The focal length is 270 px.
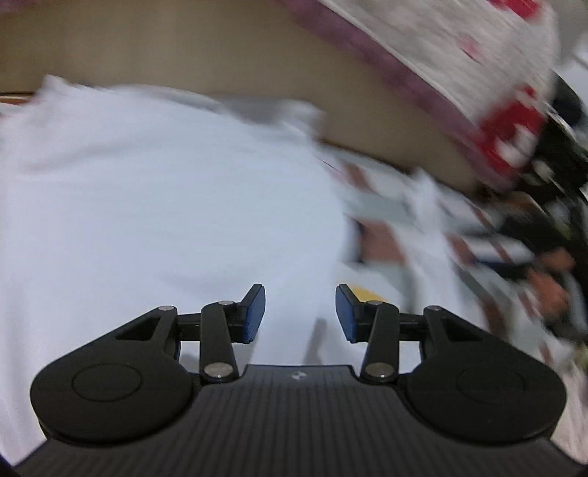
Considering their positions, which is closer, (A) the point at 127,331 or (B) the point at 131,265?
(A) the point at 127,331

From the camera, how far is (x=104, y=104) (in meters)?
0.287

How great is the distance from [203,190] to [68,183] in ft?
0.487

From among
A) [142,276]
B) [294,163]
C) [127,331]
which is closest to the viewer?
[127,331]

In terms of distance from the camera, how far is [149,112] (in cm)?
32.1

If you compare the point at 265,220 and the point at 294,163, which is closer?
the point at 265,220

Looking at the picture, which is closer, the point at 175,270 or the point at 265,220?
the point at 175,270

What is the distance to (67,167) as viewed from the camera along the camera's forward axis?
8.21 inches

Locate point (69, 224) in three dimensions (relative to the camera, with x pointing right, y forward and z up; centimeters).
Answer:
(-19.8, 17.7, 0.5)

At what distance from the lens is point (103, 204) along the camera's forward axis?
0.674ft

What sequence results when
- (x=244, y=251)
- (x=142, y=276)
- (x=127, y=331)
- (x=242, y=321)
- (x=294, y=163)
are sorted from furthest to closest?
(x=294, y=163) > (x=244, y=251) > (x=142, y=276) > (x=242, y=321) > (x=127, y=331)

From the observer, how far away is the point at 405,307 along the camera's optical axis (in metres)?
0.282

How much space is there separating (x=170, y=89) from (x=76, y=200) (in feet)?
0.791

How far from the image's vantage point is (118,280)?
0.173 meters

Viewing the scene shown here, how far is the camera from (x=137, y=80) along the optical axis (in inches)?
12.57

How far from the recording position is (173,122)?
1.089 ft

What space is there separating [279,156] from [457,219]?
393 mm

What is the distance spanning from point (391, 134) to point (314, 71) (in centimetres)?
19.8

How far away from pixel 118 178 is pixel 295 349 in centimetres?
23.2

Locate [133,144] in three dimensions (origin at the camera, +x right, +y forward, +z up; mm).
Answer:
(-195, 271, 101)

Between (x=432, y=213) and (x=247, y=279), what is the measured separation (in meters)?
0.389

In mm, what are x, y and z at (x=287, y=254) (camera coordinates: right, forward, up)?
(-11, 259, -23)

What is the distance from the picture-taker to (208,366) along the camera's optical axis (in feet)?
0.203
